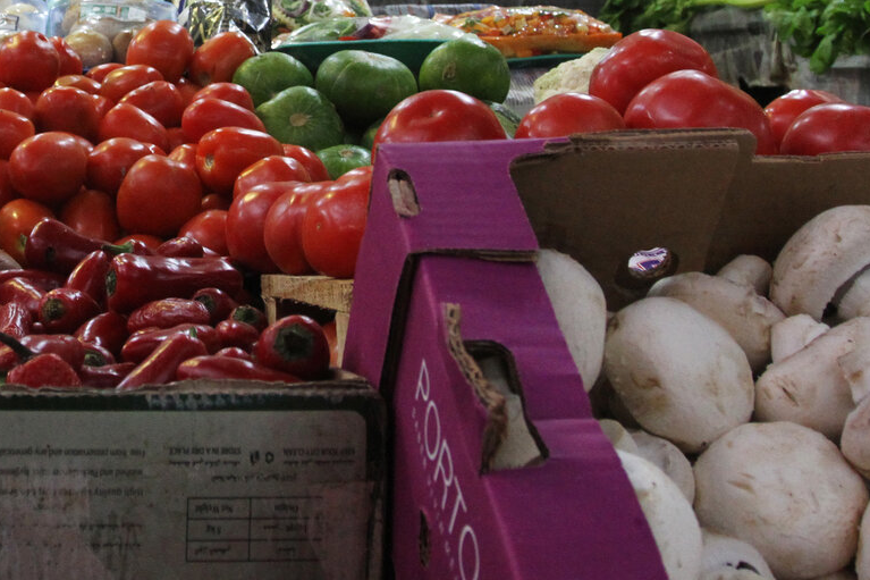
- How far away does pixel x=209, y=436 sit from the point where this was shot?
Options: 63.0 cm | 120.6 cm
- 63.0 cm
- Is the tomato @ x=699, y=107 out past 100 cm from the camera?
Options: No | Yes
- No
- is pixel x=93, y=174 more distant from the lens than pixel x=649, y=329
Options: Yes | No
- Yes
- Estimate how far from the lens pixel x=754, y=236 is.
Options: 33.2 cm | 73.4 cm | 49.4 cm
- 73.4 cm
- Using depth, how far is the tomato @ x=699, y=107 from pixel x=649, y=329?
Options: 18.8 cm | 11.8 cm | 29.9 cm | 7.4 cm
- 18.8 cm
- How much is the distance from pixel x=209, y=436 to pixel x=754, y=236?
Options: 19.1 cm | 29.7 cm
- 29.7 cm
